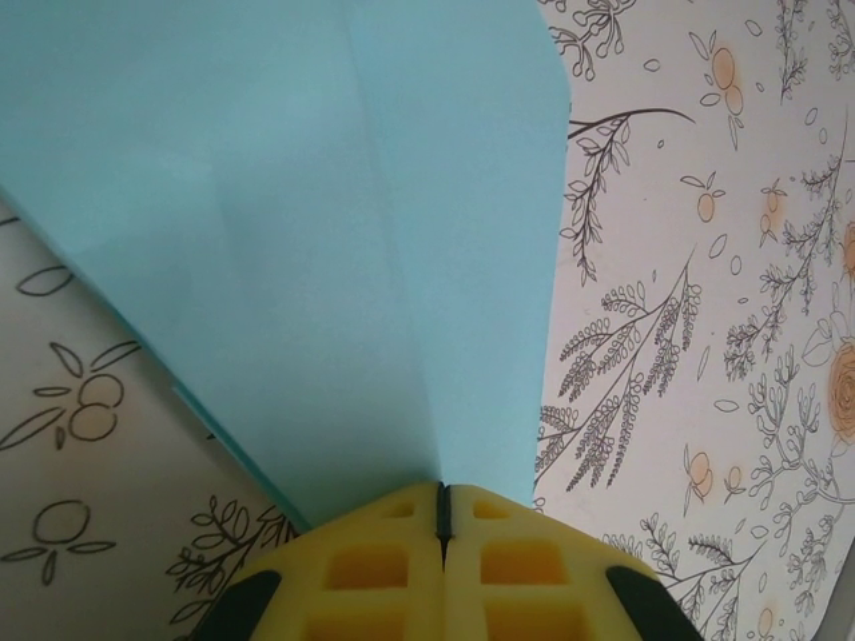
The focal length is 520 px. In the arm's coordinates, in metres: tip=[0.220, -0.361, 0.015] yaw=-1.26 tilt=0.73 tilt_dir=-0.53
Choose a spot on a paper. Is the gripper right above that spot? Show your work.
Paper: pixel (334, 241)
Spot straight below the gripper: (442, 511)
Error right in the picture ≈ -0.022 m
Error up in the picture ≈ 0.047 m
Picture right, in the arm's axes = (cos(yaw), sin(yaw)) = (cos(-1.26), sin(-1.26)) = (0.306, -0.952)
Picture up, in the arm's axes = (-sin(yaw), cos(yaw)) = (0.952, 0.306)
Move = error right × picture right + error up × picture up = -0.022 × (0.306, -0.952) + 0.047 × (0.952, 0.306) = (0.038, 0.035) m
New position = tip + move = (0.220, -0.361) + (0.038, 0.035) = (0.258, -0.326) m
Length of the move = √(0.038² + 0.035²) = 0.052 m
Lined up (within 0.02 m)? 0.052 ≥ 0.02, so no
